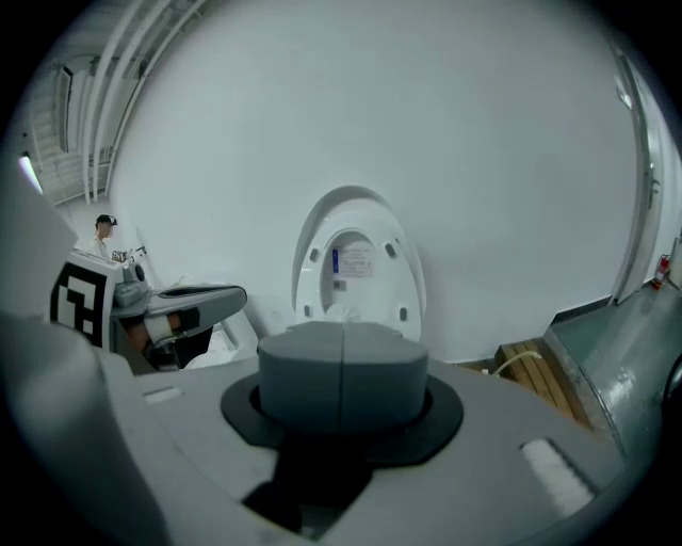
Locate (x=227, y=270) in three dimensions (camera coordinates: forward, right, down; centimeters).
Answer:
(76.8, -64.0, 0.5)

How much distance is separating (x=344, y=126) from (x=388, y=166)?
185 mm

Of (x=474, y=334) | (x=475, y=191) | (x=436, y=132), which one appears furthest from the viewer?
(x=474, y=334)

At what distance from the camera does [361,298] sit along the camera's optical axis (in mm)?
518

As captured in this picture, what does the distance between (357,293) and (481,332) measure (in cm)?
68.2

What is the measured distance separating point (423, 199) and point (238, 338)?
1027mm

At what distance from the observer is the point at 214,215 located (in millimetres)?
635

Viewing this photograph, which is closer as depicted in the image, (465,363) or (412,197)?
(412,197)

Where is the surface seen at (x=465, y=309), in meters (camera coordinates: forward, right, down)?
(0.591, 0.526, 0.175)

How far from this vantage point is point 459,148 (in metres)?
0.348

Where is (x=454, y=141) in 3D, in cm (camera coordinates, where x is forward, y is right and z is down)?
(34.3, 32.7, -38.0)

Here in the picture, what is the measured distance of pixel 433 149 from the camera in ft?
1.219

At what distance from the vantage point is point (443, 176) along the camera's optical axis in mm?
398

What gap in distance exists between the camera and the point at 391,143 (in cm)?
39.1

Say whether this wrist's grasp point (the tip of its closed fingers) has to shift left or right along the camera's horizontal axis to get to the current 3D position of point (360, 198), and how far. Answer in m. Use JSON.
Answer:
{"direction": "right", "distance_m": 0.056}

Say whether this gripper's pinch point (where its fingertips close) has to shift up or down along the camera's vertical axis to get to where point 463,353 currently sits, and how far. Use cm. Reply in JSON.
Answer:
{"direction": "down", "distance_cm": 40.7}

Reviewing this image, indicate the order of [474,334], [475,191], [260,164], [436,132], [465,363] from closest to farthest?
[436,132] → [475,191] → [260,164] → [474,334] → [465,363]

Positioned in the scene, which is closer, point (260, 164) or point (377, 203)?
point (377, 203)

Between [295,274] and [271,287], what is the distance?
1.125 ft

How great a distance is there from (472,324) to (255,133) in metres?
1.216

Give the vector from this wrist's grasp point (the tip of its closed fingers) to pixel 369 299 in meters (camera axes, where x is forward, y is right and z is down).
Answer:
(0.404, 0.088, 0.043)

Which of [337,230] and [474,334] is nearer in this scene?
[337,230]

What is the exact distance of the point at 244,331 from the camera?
2.524 feet

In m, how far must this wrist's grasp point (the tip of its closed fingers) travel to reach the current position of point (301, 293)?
0.402

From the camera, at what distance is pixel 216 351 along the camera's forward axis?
0.689 metres

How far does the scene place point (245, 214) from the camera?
59.8cm

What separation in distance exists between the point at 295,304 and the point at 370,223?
1.115 ft
